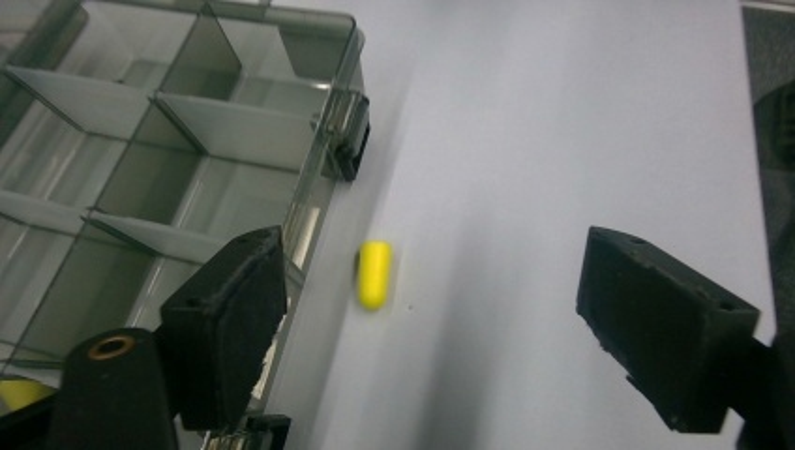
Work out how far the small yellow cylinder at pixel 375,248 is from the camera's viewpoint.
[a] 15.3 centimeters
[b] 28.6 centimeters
a

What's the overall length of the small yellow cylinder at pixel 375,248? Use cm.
2.4 centimeters.

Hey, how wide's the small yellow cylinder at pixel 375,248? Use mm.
11 millimeters.

